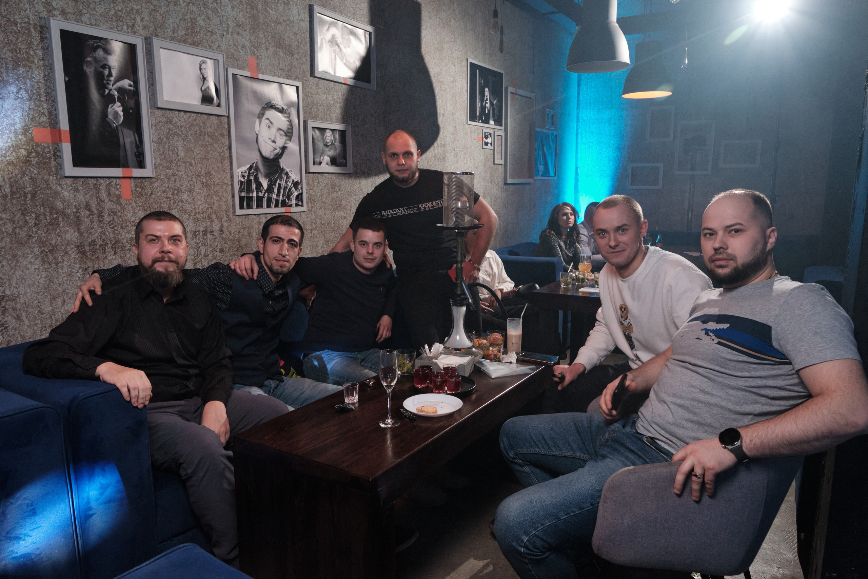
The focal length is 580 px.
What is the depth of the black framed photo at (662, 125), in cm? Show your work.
Opposite edges: (660, 106), (660, 141)
Real span: about 37.2 cm
Span in the image = 141 - 106 = 35 px
Depth = focal length * real span / span in the image = 580 * 37.2 / 35 = 616.5 cm
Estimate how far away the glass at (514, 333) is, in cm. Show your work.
Opposite edges: (514, 317), (513, 351)
Real span: about 15.2 cm
Span in the image = sqrt((514 - 513)^2 + (351 - 317)^2) = 34 px
Depth = focal length * real span / span in the image = 580 * 15.2 / 34 = 259.3 cm
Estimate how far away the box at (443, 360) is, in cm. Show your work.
Opposite edges: (416, 358), (473, 366)
Real span: about 21.9 cm
Span in the image = sqrt((473 - 416)^2 + (366 - 358)^2) = 58 px
Depth = focal length * real span / span in the image = 580 * 21.9 / 58 = 219.0 cm
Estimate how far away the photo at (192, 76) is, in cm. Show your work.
Opposite edges: (153, 76), (225, 76)
Real span: about 31.4 cm
Span in the image = 225 - 153 = 72 px
Depth = focal length * real span / span in the image = 580 * 31.4 / 72 = 252.9 cm
